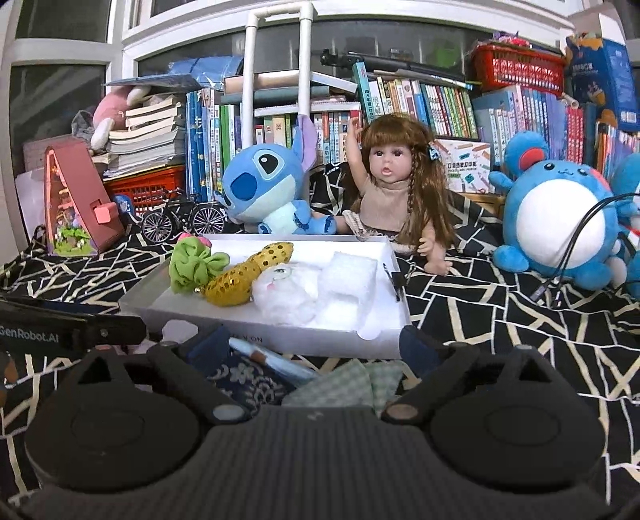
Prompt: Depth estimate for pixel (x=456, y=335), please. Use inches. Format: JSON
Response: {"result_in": 10.6}

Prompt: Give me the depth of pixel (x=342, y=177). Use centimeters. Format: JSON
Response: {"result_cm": 51.2}

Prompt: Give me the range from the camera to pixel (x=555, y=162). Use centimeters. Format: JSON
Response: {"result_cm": 33.7}

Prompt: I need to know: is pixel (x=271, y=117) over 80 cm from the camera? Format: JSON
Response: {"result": false}

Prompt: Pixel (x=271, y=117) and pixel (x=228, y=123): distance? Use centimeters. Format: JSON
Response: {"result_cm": 8.6}

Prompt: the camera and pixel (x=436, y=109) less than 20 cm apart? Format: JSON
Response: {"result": false}

